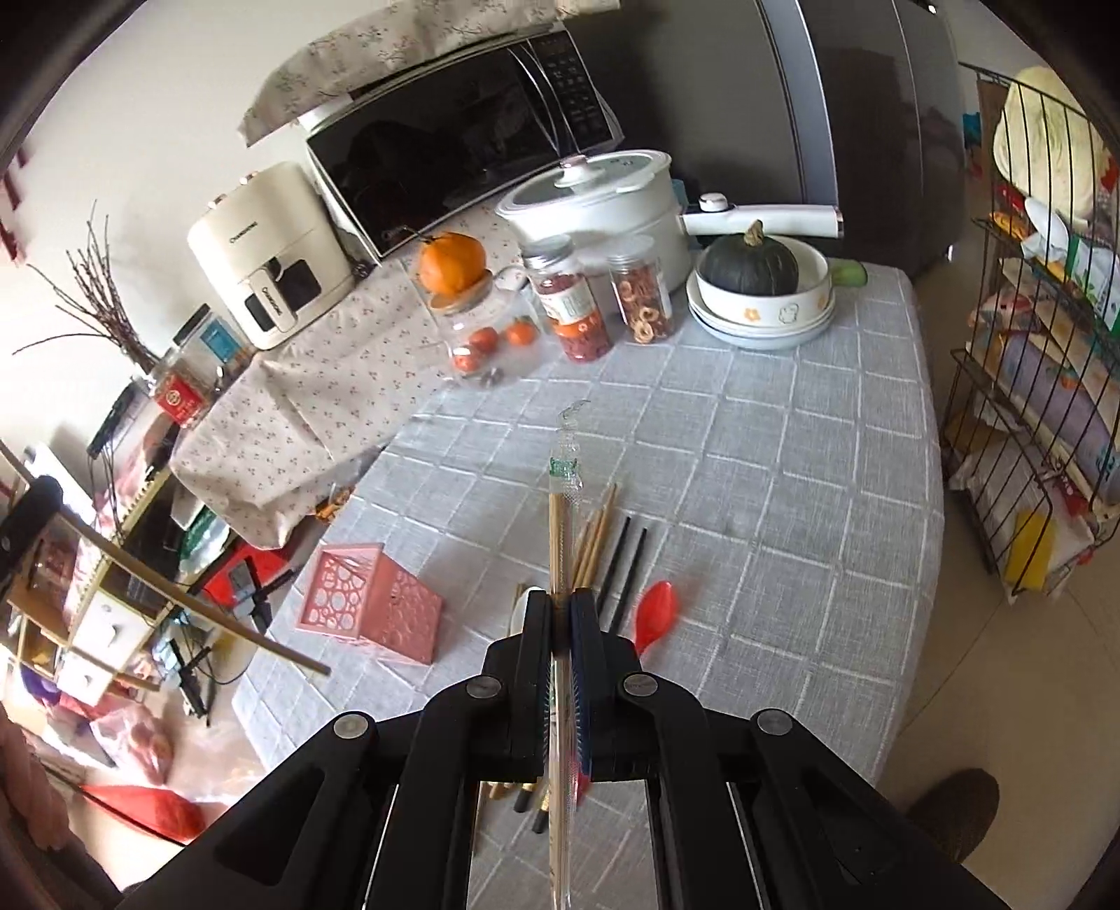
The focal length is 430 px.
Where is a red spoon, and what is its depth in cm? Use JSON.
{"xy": [655, 617], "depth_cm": 29.2}
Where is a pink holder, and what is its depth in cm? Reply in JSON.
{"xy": [375, 605], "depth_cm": 28.7}
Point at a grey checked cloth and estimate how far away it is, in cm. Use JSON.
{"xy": [783, 481], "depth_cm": 32.2}
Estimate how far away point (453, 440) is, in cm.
49.9
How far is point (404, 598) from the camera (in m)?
0.325
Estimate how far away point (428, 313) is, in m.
0.679
